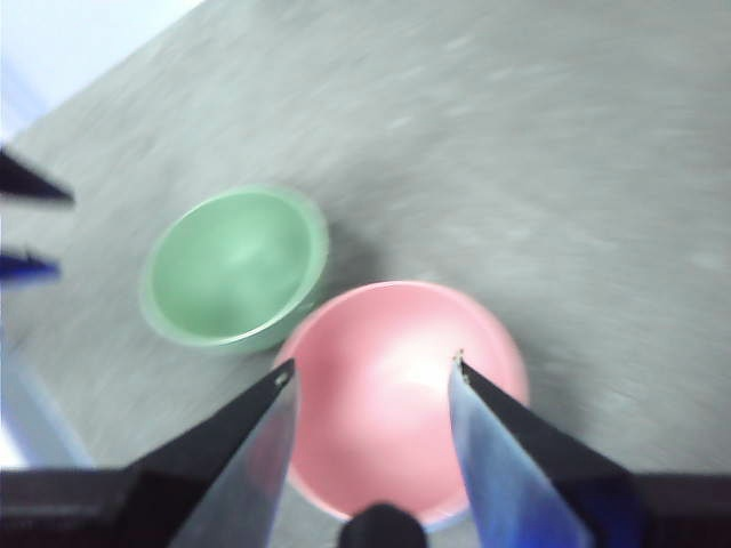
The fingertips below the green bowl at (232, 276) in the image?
Yes.
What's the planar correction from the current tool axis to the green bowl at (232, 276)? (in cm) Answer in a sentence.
The sideways and vertical offset from the gripper's axis to the green bowl at (232, 276) is 13.1 centimetres left and 10.4 centimetres down.
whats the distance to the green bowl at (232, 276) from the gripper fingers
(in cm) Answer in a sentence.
Right now, the green bowl is 36.9 centimetres from the gripper tips.
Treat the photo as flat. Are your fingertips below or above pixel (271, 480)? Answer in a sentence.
The fingertips appear above pixel (271, 480) in the photo.
